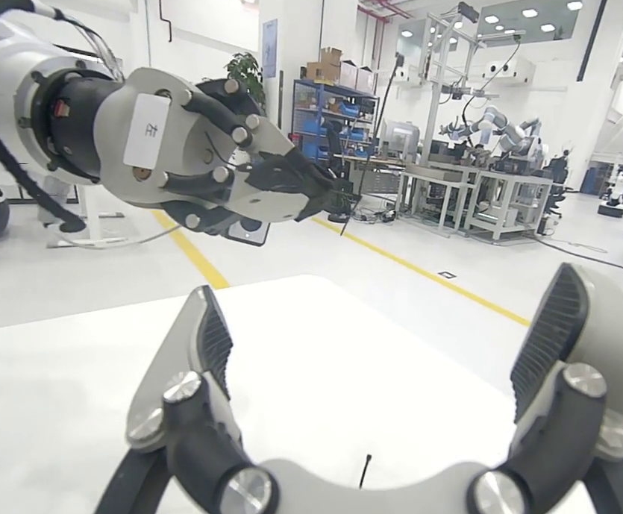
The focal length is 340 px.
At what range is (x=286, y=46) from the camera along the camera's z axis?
4.787 m

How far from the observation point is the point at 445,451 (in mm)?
347

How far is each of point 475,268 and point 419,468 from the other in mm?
2867

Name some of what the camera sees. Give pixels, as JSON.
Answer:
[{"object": "tie", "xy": [348, 211]}]

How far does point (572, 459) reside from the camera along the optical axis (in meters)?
0.054

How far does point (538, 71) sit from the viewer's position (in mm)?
4992

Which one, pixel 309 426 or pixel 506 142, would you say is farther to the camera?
pixel 506 142

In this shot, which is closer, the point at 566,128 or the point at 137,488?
the point at 137,488

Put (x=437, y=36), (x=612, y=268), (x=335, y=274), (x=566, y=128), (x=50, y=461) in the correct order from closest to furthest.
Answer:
(x=50, y=461) < (x=335, y=274) < (x=612, y=268) < (x=437, y=36) < (x=566, y=128)

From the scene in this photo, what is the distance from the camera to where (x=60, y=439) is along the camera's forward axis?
0.367 meters

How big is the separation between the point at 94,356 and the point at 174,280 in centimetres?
185.9

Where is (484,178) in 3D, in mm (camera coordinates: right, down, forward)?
(2136, -962, 3737)

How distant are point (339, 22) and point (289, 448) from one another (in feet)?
19.045

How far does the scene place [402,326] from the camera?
1.919 meters

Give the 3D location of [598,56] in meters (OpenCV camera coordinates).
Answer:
(4.433, -3.123, 4.412)

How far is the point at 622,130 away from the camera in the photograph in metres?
4.622

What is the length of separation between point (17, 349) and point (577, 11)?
7.322 meters

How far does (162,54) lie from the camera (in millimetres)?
6197
